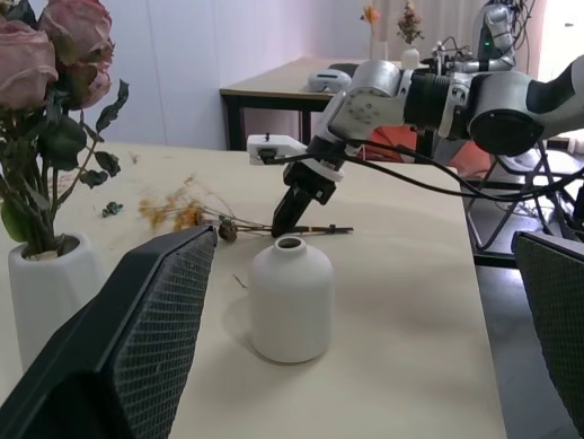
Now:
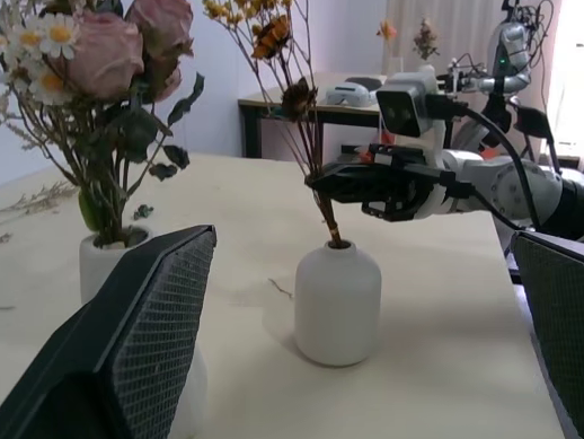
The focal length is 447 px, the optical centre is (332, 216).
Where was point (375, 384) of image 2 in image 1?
[328, 381]
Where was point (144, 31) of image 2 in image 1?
[55, 38]
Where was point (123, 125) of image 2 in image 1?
[38, 137]
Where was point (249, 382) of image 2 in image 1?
[202, 382]
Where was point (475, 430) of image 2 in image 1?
[421, 426]
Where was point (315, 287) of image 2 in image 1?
[262, 287]
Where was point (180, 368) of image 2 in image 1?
on the gripper
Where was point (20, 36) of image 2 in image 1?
out of view
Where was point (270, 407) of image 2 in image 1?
[219, 408]
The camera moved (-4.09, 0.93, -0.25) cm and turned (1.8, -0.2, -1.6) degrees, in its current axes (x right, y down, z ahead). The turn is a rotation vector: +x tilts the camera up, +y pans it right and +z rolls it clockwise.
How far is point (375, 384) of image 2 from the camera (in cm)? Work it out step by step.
Same point in image 1: (328, 381)
Lens distortion: small
Corrected for the turn = (328, 381) rotated by (-1.8, 0.2, 1.6) degrees = (325, 397)
Shift in x = 325 - 375 = -50 px
Pixels from centre = 325 - 332 = -7 px
Depth = (focal length × move right - pixels from centre × move ahead) / shift = (447 × (-4.09) - (-7) × (-0.25)) / (-50) = (-1828.23 - 1.75) / (-50) = -1829.98 / (-50) = 36.6 cm
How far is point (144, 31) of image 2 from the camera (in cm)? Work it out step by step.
Same point in image 1: (55, 38)
Lens distortion: small
Corrected for the turn = (55, 38) rotated by (-1.8, 0.2, 1.6) degrees = (65, 47)
Shift in x = 65 - 144 = -79 px
Pixels from centre = 65 - 332 = -267 px
Depth = (focal length × move right - pixels from centre × move ahead) / shift = (447 × (-4.09) - (-267) × (-0.25)) / (-79) = (-1828.23 - 66.75) / (-79) = -1894.98 / (-79) = 24.0 cm
